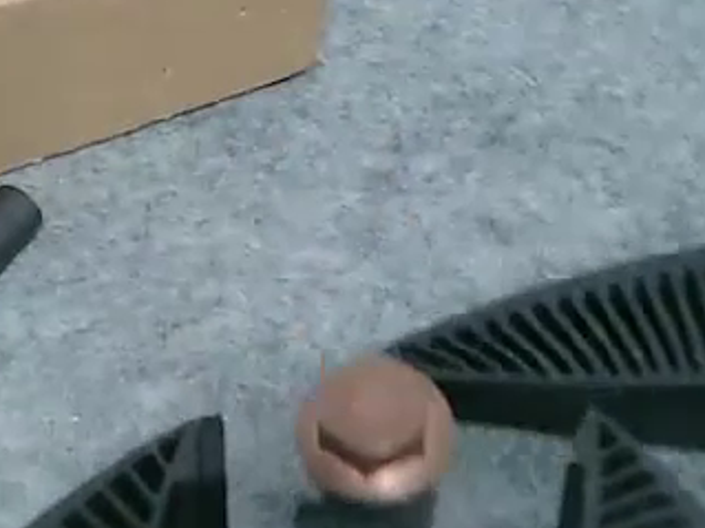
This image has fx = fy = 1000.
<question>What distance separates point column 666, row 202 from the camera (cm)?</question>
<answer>38.6 centimetres.</answer>
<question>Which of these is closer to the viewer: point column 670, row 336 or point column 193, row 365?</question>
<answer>Point column 670, row 336.</answer>
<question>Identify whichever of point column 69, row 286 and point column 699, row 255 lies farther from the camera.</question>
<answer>Point column 69, row 286.</answer>
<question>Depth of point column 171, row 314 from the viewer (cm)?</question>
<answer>31.0 centimetres.</answer>
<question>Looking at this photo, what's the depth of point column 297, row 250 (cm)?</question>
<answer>33.8 centimetres.</answer>
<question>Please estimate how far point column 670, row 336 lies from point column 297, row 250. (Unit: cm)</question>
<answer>20.9 centimetres.</answer>
